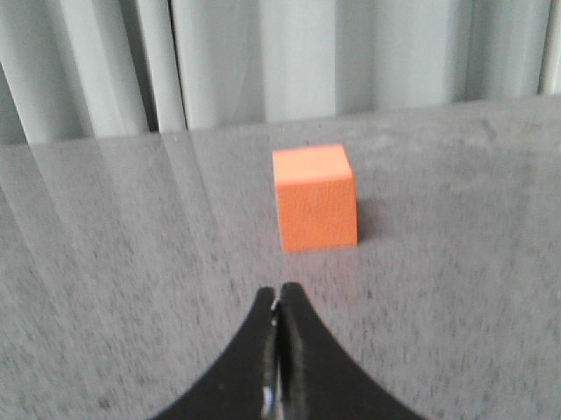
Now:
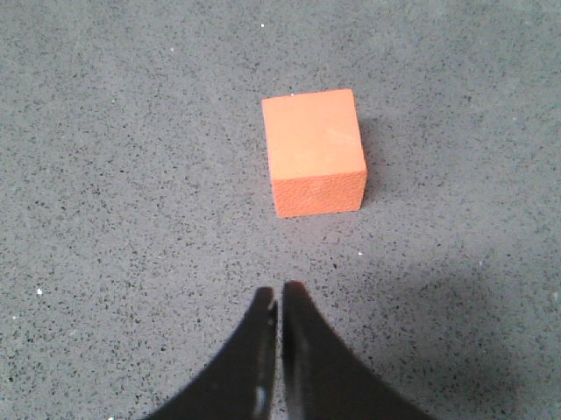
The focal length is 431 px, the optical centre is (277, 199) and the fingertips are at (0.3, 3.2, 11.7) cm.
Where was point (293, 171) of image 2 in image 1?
[293, 180]
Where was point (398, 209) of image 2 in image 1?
[393, 243]
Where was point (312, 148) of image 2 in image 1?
[310, 170]
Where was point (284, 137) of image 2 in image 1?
[288, 167]
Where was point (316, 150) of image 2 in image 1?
[313, 171]
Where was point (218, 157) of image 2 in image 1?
[234, 220]
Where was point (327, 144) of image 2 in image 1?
[322, 169]
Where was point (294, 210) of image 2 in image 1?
[297, 238]
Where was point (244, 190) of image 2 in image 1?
[255, 237]
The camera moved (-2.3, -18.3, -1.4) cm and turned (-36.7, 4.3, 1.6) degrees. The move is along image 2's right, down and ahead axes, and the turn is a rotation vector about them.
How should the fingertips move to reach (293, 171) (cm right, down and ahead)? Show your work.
In image 1: (293, 180)
Lens distortion: small
Without the rotation = (293, 180) rotated by (36.7, -4.3, -1.6) degrees = (254, -153)
Parallax in y = -153 - 171 = -324 px
Pixels from centre = -153 - 199 = -352 px
Depth = (focal length * move down - pixels from centre * move ahead) / parallax = (431 * (-18.3) - (-352) * (-1.4)) / (-324) = (-7887.3 - 492.8) / (-324) = -8380.1 / (-324) = 25.9 cm
Right of the camera = (x - centre x) * depth / focal length = (293 - 277) * 25.9 / 431 = 1.0 cm
Down from the camera = (y - centre y) * depth / focal length = (171 - 199) * 25.9 / 431 = -1.7 cm
Offset = (right, down, depth) - fingertips = (1.0, -1.7, 25.9) - (0.3, 3.2, 11.7) = (0.7, -4.9, 14.2) cm
If I closed now, would that point be between the fingertips? no
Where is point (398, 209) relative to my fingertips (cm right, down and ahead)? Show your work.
In image 1: (393, 243)
Lens distortion: small
Without the rotation = (393, 243) rotated by (36.7, -4.3, -1.6) degrees = (370, -60)
Parallax in y = -60 - 209 = -269 px
Pixels from centre = -60 - 199 = -259 px
Depth = (focal length * move down - pixels from centre * move ahead) / parallax = (431 * (-18.3) - (-259) * (-1.4)) / (-269) = (-7887.3 - 362.6) / (-269) = -8249.9 / (-269) = 30.7 cm
Right of the camera = (x - centre x) * depth / focal length = (398 - 277) * 30.7 / 431 = 8.6 cm
Down from the camera = (y - centre y) * depth / focal length = (209 - 199) * 30.7 / 431 = 0.7 cm
Offset = (right, down, depth) - fingertips = (8.6, 0.7, 30.7) - (0.3, 3.2, 11.7) = (8.3, -2.5, 19.0) cm
If I closed now, would that point be between the fingertips? no
